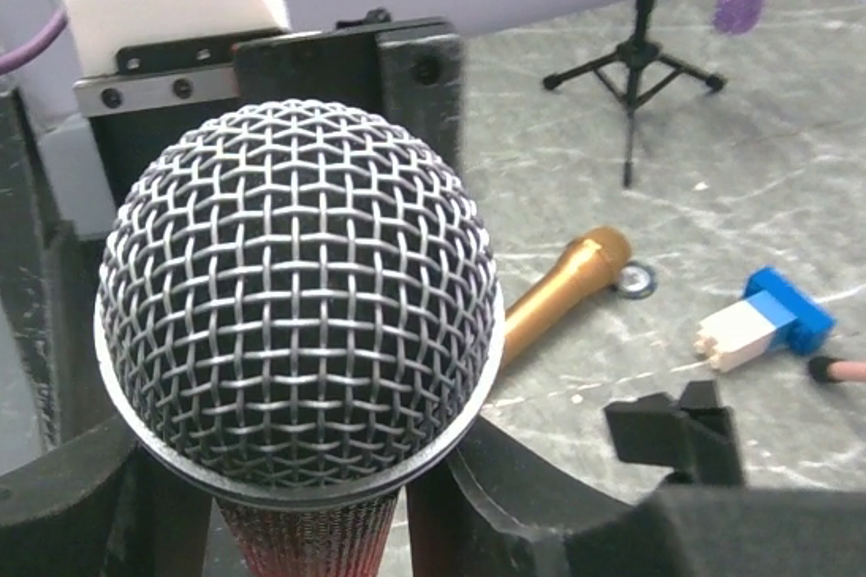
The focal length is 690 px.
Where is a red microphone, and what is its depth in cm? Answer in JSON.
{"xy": [300, 327], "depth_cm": 7.4}
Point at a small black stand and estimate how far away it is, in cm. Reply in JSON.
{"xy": [635, 53], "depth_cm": 64.9}
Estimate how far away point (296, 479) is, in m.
0.08
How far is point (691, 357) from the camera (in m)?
0.54
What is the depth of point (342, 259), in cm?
7.5
